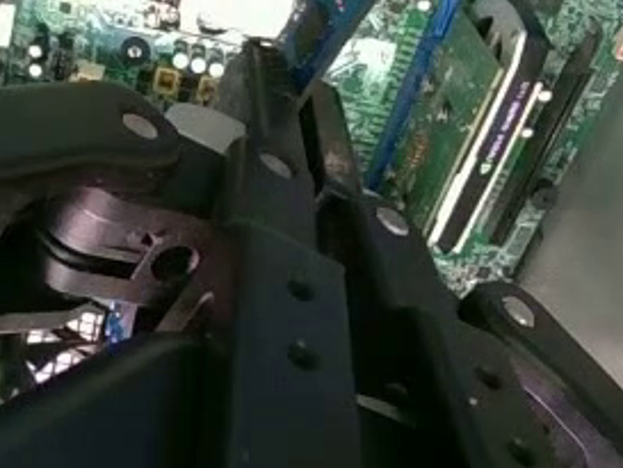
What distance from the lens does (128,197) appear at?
0.113 m

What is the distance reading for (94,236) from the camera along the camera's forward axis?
4.38 inches

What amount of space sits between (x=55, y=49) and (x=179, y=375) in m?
0.292

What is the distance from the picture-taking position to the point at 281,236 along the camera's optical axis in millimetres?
105

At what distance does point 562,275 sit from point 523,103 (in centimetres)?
11.9

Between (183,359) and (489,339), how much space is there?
3.9 centimetres

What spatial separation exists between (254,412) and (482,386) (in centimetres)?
3.1

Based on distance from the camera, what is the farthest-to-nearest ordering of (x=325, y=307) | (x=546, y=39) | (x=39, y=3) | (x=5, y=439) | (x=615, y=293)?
(x=615, y=293), (x=39, y=3), (x=546, y=39), (x=325, y=307), (x=5, y=439)

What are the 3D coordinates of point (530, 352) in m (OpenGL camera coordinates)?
(0.028, -0.015, -0.120)

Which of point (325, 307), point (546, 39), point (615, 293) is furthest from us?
point (615, 293)

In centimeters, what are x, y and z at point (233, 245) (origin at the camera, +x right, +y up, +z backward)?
(-0.9, -0.1, -10.2)

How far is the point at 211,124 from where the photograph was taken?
0.137m

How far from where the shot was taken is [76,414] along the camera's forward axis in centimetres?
7.6

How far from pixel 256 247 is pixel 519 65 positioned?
0.710ft

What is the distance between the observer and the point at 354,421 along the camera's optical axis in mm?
83

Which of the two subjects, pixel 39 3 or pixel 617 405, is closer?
pixel 617 405

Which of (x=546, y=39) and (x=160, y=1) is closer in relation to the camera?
(x=546, y=39)

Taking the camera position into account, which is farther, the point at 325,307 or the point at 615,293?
the point at 615,293

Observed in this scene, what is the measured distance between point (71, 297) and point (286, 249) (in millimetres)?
29

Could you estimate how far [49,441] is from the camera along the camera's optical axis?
72mm

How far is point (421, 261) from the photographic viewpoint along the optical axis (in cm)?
12.6

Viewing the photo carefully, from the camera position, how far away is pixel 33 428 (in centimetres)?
7.3

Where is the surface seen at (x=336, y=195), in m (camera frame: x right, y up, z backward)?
(0.004, 0.006, -0.141)
